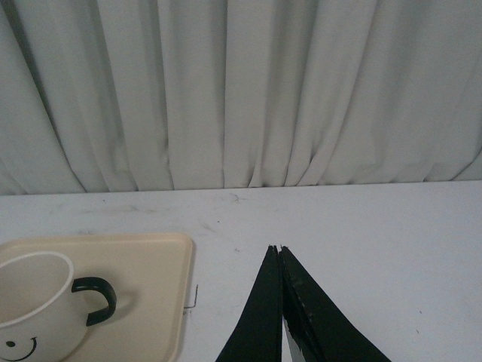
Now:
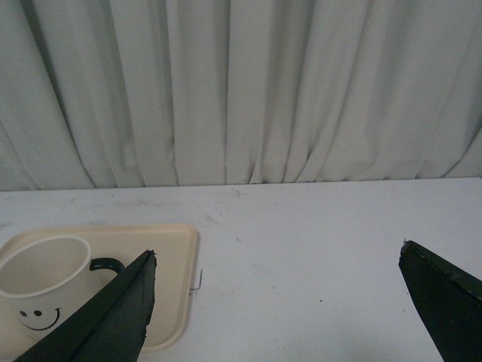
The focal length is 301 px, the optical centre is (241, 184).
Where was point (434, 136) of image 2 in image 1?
[445, 137]
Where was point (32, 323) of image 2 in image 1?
[5, 354]
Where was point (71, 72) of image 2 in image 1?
[55, 69]
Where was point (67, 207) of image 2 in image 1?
[54, 213]
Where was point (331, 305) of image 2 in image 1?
hidden
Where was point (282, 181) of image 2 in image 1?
[283, 184]
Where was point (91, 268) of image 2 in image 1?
[73, 290]
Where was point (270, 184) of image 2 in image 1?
[271, 188]
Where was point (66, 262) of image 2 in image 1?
[47, 280]
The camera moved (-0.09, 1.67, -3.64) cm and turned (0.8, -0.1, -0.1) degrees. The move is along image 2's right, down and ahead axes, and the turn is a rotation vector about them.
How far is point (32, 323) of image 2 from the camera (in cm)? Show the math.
Match in image 1: (5, 354)
Lens distortion: small
Without the rotation = (5, 354) rotated by (-0.8, 0.1, 0.1) degrees = (4, 359)
Disparity in y = 359 - 323 = 36 px
Pixels from centre = 359 - 184 = 175 px
Depth = (focal length * move down - pixels from centre * move ahead) / disparity = (301 * 1.67 - 175 * (-3.64)) / 36 = (502.67 - (-637)) / 36 = 1139.67 / 36 = 31.7 cm
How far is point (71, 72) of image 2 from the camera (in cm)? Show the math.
Match in image 1: (55, 69)
Lens distortion: small
Without the rotation = (55, 69) rotated by (-0.8, 0.1, 0.1) degrees = (57, 74)
Disparity in x = 57 - 71 = -14 px
Pixels from centre = 57 - 241 = -184 px
Depth = (focal length * move right - pixels from centre * move ahead) / disparity = (301 * (-0.09) - (-184) * (-3.64)) / (-14) = (-27.09 - 669.76) / (-14) = -696.85 / (-14) = 49.8 cm
